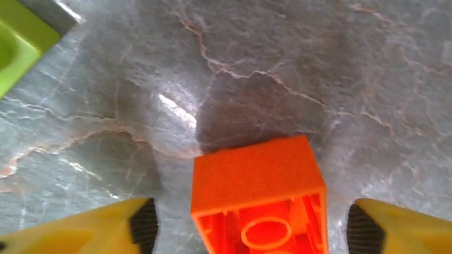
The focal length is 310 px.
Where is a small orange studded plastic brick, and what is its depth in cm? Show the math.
Location: (259, 195)
Edges: (193, 217), (325, 210)
Size in pixels = sqrt((325 - 193)^2 + (217 - 210)^2) = 132 px
Actual size: about 3.1 cm
Depth = focal length * actual size / size in pixels = 310 * 3.1 / 132 = 7.3 cm
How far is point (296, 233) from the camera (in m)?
0.11
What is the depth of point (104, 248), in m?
0.06
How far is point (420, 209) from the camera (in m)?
0.12
